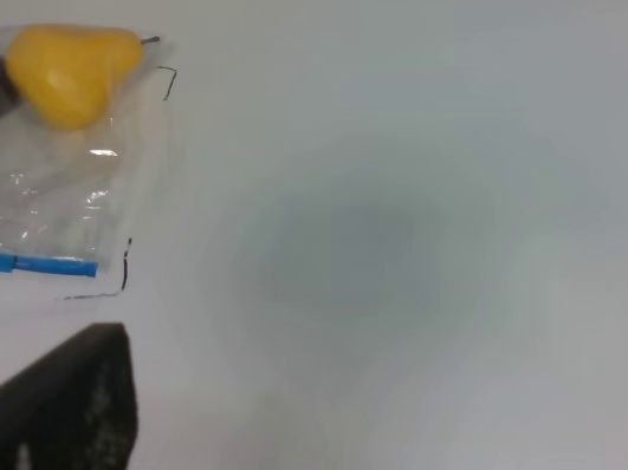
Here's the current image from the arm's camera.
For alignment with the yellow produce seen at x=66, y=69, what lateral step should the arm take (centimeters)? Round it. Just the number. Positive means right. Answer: -21
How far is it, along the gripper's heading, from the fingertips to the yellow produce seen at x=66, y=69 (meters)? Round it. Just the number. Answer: 0.39
